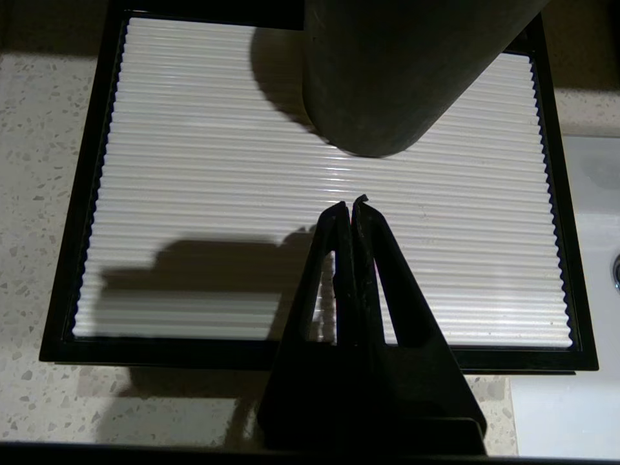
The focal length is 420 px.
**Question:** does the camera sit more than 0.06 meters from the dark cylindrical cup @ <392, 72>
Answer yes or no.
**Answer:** Yes

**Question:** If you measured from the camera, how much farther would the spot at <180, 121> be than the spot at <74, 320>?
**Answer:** 0.033 meters

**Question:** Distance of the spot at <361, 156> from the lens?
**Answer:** 0.190 meters

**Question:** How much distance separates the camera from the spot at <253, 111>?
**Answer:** 0.191 meters

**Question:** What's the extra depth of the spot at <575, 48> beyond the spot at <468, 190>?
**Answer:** 0.107 meters

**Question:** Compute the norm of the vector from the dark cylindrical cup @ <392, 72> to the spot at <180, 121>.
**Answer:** 0.099 meters

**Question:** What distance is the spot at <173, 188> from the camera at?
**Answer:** 0.175 meters

